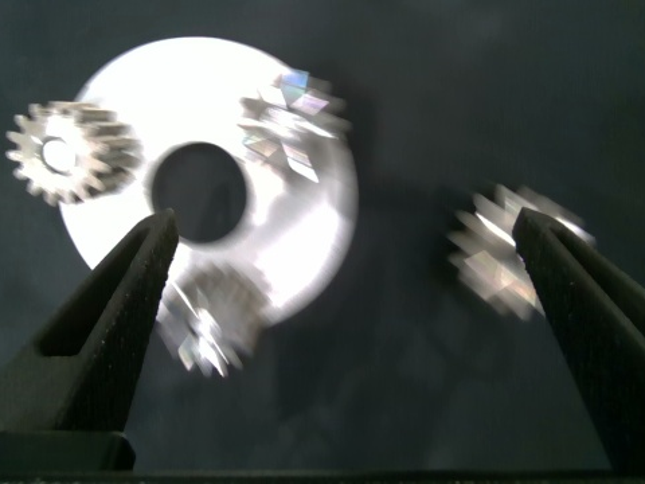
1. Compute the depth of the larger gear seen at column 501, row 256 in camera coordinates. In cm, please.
approximately 21.2 centimetres
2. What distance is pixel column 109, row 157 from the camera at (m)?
approximately 0.181 metres
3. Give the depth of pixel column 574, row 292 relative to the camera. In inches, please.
approximately 3.8 inches
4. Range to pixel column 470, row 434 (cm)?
approximately 24.2 centimetres
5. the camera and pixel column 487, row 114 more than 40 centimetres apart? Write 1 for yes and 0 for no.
0
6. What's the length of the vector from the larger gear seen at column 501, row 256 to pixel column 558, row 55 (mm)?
approximately 91 millimetres
